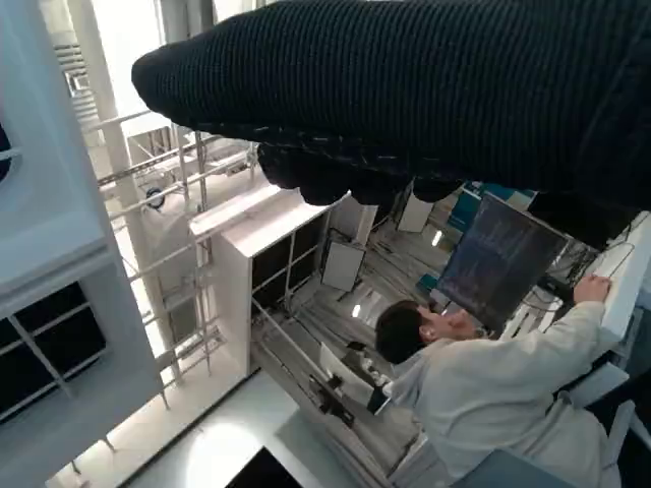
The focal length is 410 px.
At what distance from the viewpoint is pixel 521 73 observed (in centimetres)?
6.1

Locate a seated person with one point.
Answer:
[478, 386]

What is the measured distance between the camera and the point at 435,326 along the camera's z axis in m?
1.23

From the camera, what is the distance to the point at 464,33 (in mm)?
63

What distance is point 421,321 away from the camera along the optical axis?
4.133ft

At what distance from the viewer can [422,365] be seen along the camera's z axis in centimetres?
109.7
